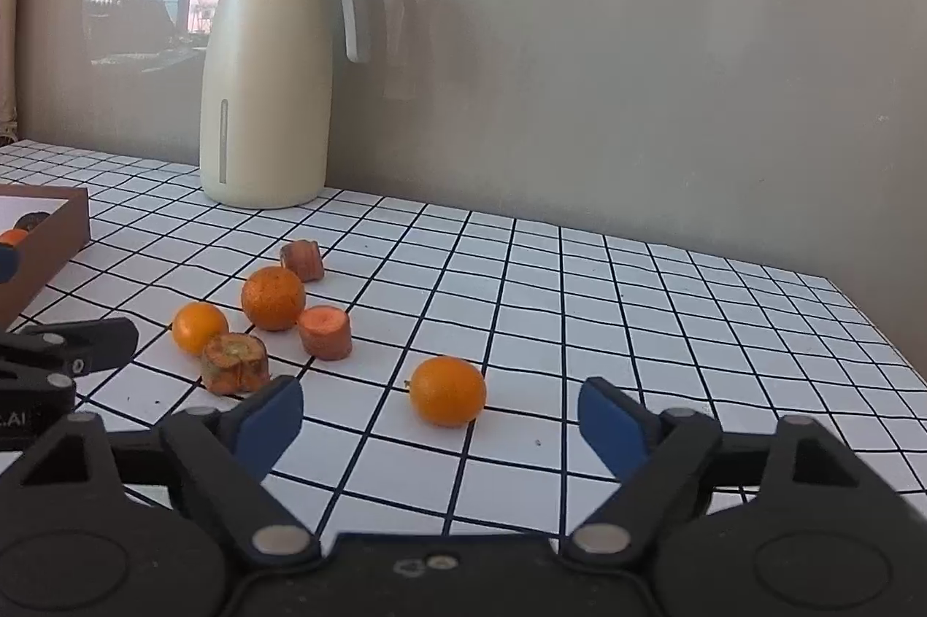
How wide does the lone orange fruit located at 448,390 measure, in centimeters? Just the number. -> 3.7
